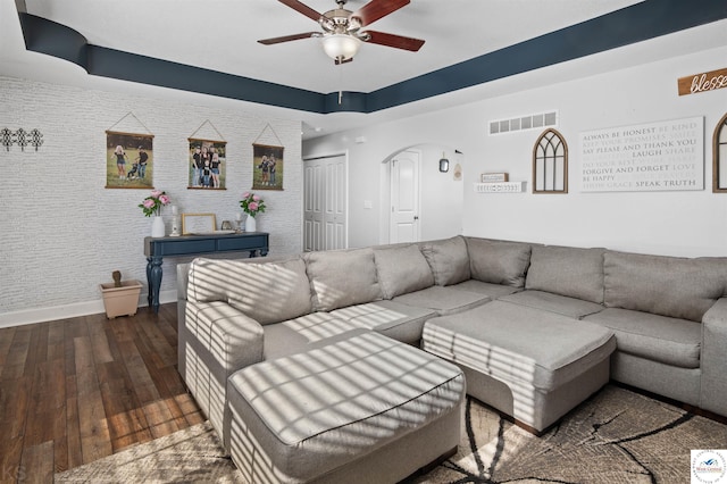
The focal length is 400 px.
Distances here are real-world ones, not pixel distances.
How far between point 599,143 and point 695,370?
2.03 m

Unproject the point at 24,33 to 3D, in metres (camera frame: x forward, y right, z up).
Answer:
(2.90, -2.46, 1.51)

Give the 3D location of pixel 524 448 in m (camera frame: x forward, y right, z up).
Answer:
(2.02, 0.81, -1.04)

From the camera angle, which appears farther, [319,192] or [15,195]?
[319,192]

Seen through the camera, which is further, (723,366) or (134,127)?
(134,127)

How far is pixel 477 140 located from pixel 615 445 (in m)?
3.34

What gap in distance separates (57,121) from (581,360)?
5.04m

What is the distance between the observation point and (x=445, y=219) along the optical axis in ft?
22.3

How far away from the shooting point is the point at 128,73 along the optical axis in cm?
385

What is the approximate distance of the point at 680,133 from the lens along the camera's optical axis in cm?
308

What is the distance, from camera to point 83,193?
13.9ft

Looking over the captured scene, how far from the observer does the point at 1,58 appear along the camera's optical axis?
3.27 metres

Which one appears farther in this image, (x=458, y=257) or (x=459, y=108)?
(x=459, y=108)

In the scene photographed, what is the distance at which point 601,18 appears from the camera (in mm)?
2969

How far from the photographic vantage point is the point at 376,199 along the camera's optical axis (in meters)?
5.97

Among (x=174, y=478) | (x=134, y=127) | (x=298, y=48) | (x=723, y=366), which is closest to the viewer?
(x=174, y=478)

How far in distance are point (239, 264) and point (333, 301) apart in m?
0.72

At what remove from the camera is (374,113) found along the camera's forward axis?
5184 mm

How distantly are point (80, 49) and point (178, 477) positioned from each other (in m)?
3.55

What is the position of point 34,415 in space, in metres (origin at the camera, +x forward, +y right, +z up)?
(2.26, -1.86, -0.98)

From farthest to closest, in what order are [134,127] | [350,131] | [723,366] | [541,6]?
[350,131] > [134,127] > [541,6] > [723,366]

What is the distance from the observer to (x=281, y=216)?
5812 millimetres

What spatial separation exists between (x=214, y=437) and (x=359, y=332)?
94 cm
